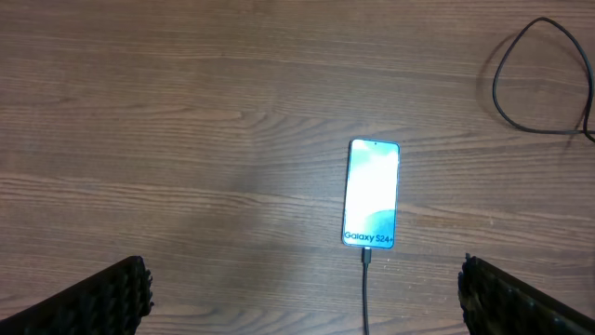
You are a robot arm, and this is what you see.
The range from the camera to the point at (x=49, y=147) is 441 millimetres.
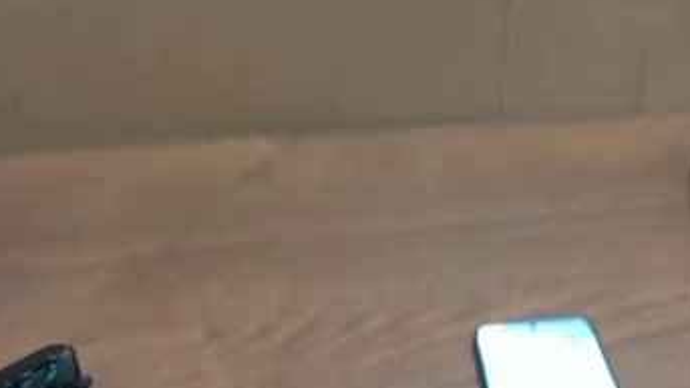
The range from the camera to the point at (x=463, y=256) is 480 millimetres.
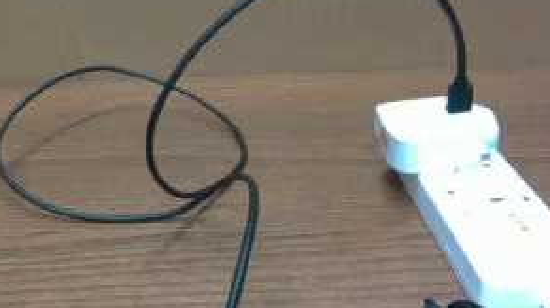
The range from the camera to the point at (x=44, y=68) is 611 millimetres.
